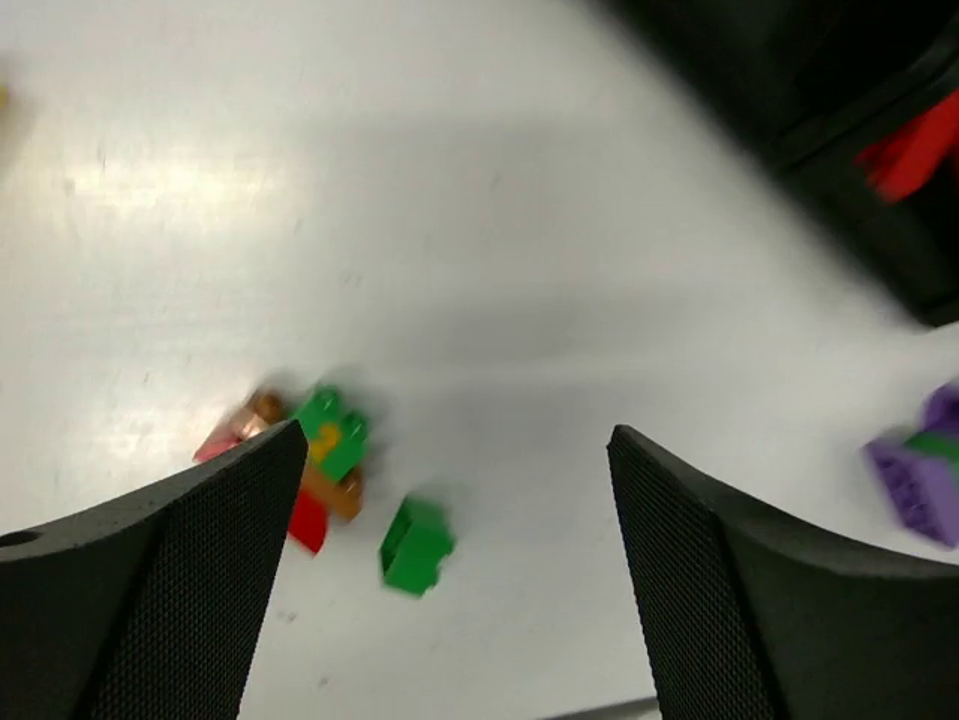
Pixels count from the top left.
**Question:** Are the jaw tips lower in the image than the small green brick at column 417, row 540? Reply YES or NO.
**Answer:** NO

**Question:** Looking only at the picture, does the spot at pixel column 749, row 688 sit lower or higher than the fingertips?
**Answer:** Lower

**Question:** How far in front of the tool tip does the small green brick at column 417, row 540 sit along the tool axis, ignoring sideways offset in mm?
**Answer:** Approximately 19 millimeters

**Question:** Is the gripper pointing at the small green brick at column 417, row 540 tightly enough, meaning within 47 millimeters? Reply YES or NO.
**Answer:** NO

